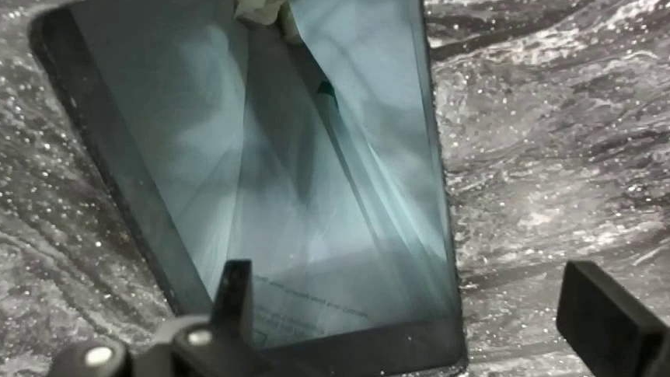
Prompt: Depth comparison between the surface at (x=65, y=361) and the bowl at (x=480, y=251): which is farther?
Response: not visible

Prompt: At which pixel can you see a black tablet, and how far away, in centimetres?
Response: (x=168, y=92), 23 centimetres

